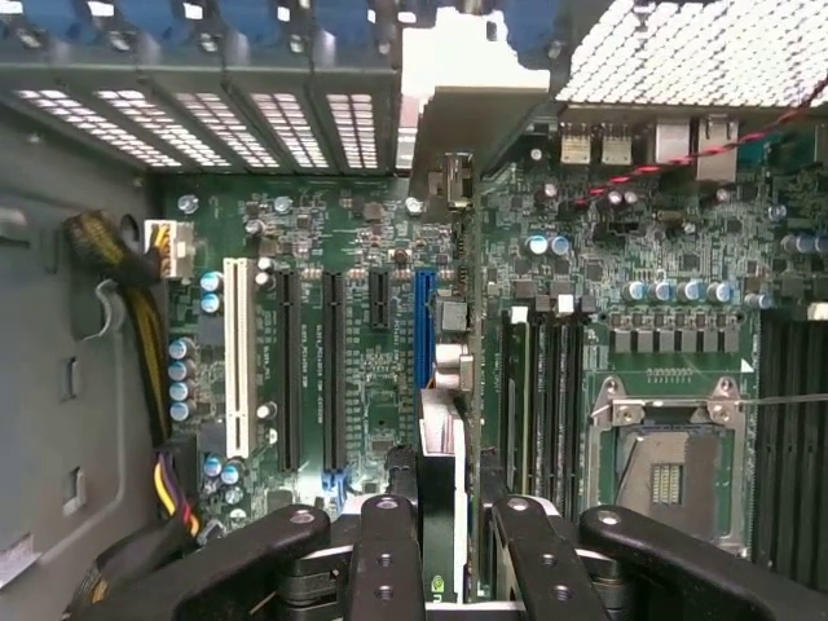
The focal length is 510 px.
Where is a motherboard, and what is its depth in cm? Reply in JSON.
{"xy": [364, 233], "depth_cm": 22.9}
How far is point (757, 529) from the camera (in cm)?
24.1
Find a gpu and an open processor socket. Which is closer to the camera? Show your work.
Gpu: at (443, 480), depth ≈ 12.5 cm
Open processor socket: at (666, 472), depth ≈ 24.0 cm
Comparison: 12.5 < 24.0
Closer: gpu
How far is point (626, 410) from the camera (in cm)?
23.2
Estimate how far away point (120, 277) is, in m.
0.164
